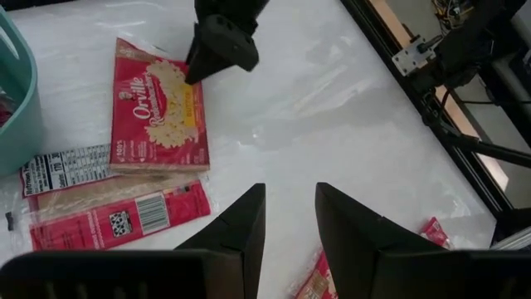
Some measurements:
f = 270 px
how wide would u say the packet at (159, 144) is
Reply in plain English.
A gripper closing on the packet at (159, 144) needs an opening of about 9.8 cm.
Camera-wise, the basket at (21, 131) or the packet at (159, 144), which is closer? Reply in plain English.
In the depth comparison of the basket at (21, 131) and the packet at (159, 144), the closer one is the basket.
